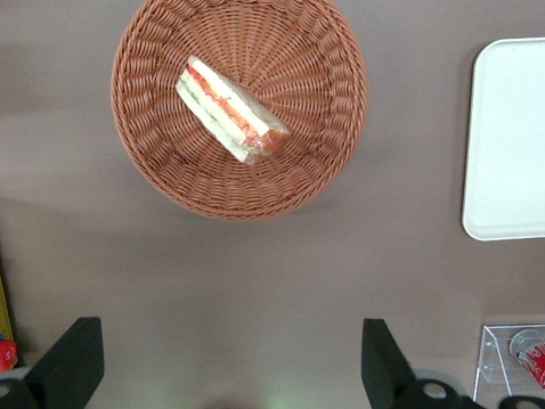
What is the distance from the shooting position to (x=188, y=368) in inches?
26.91

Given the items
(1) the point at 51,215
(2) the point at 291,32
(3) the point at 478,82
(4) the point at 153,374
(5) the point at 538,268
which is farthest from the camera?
(4) the point at 153,374

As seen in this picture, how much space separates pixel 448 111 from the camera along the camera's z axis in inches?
22.08

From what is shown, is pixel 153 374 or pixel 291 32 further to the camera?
pixel 153 374

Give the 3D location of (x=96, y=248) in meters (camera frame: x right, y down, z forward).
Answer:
(-0.245, 0.061, 0.615)

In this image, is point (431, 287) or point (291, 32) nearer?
point (291, 32)

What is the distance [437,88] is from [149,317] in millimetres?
507

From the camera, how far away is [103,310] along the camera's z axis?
2.124 feet

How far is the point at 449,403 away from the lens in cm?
10.2

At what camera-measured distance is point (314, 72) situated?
52.7cm

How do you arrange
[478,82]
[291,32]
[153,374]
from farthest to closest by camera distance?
[153,374] > [478,82] > [291,32]

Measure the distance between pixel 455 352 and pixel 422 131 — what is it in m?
0.350

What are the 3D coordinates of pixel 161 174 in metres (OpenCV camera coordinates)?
(-0.135, -0.036, 0.535)

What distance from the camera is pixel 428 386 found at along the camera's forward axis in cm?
10.8

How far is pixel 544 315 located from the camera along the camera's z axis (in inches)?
26.21

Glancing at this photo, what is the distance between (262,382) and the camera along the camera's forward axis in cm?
69.5

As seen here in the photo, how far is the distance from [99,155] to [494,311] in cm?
60.3

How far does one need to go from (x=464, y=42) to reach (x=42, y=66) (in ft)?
1.706

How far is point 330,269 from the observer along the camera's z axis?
0.632 metres

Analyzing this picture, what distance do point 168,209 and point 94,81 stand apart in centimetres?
18.8

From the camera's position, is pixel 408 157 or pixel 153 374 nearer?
pixel 408 157

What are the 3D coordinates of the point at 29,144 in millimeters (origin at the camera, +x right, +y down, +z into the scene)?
(-315, -78, 563)

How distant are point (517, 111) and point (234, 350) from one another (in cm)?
51.5
